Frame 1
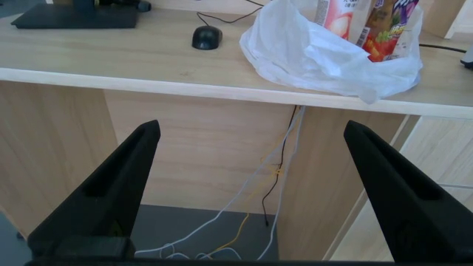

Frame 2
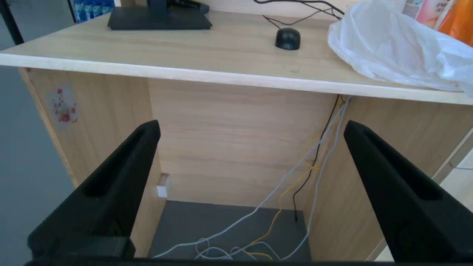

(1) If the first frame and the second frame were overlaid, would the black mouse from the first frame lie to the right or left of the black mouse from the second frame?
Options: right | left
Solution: left
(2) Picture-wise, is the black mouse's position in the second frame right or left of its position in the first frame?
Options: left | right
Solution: right
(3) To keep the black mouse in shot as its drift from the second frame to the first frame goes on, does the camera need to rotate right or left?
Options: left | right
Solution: left
